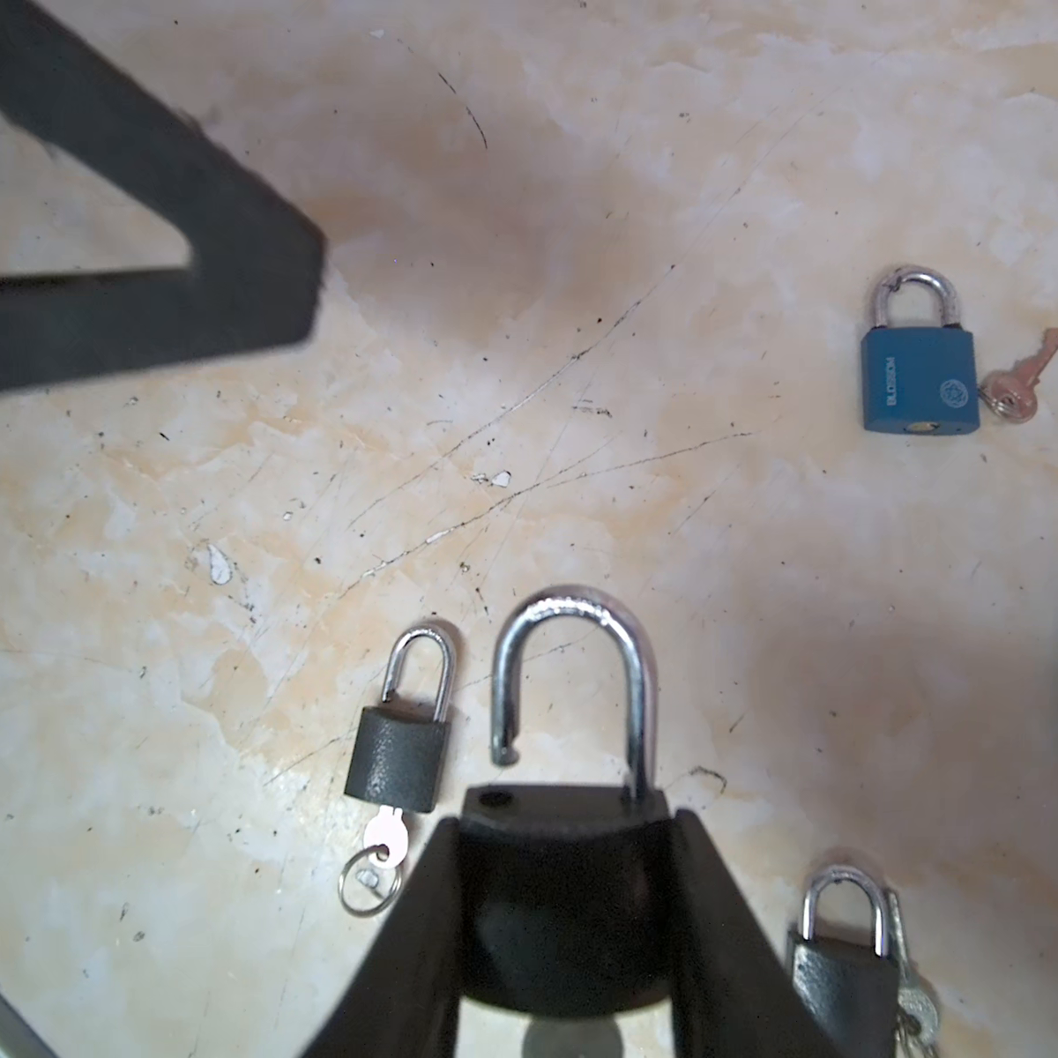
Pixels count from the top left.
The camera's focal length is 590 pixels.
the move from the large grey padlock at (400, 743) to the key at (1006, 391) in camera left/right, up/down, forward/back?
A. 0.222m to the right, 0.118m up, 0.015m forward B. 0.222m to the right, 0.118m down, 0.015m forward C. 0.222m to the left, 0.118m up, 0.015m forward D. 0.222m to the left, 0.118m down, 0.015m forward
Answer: A.
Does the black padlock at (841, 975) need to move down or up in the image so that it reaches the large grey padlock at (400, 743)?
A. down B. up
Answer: B.
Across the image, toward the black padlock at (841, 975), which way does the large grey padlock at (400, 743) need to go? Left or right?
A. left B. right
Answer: B.
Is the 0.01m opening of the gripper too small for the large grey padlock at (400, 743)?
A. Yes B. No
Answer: A.
